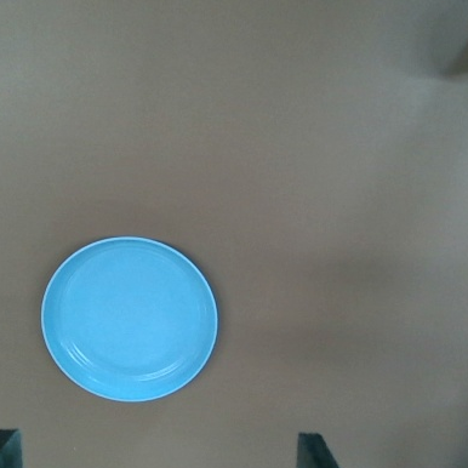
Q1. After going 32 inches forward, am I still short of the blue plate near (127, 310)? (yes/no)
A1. No

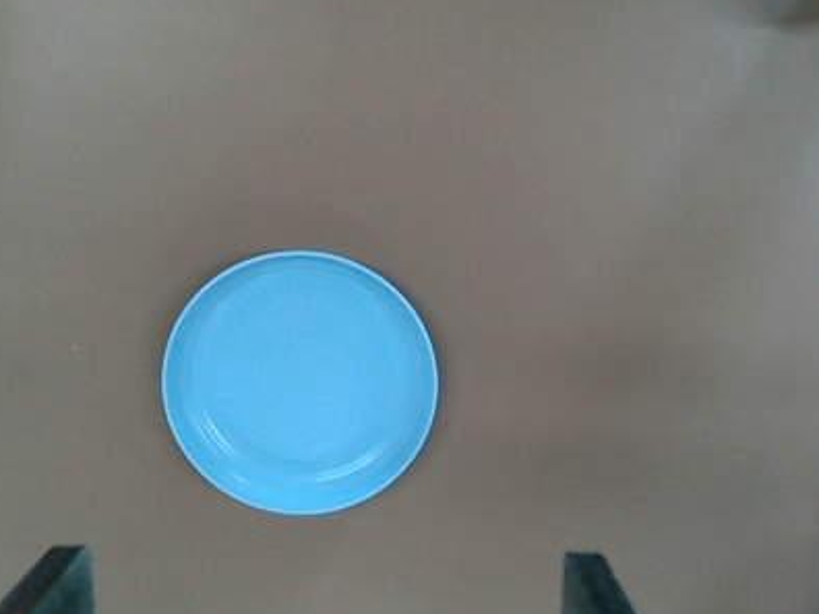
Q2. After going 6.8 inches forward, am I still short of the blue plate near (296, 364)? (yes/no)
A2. Yes

